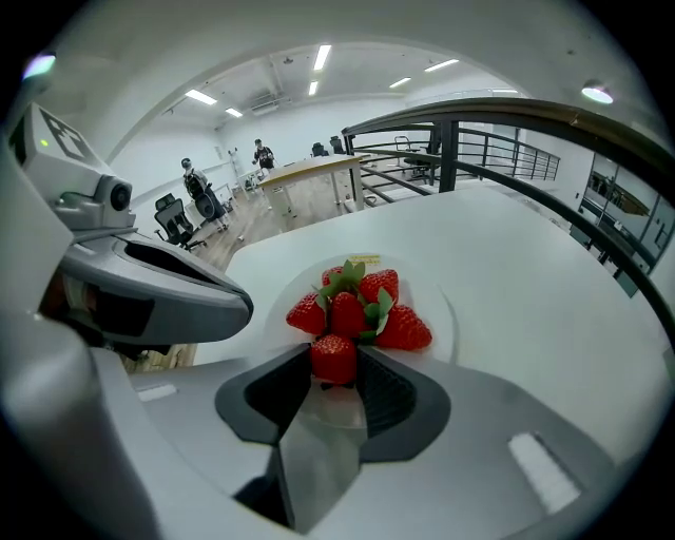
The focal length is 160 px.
Question: Can you tell how far the plate at pixel (435, 304) is from the camera? Report lengths in meters. Roughly is fine. Reply in plain English.
Answer: About 0.1 m.

Question: What distance is the piled strawberries at pixel (364, 301) from the camera at? Report lengths in meters. Roughly is fine. Reply in plain English.
Answer: I'd say 0.1 m.

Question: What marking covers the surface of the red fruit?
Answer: Small seed specks

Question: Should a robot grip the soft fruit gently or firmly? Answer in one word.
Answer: Gently

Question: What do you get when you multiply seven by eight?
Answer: Fifty-six

Question: Need depth of the point at (474, 181) from the camera. Report lengths in meters. Roughly is fine. Reply in plain English.
Answer: 2.2 m.

Question: From where the camera is, is the point at (429, 246) the more distant one compared to the point at (263, 203)? (Y/N)
Answer: N.

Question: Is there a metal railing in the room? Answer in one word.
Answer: Yes

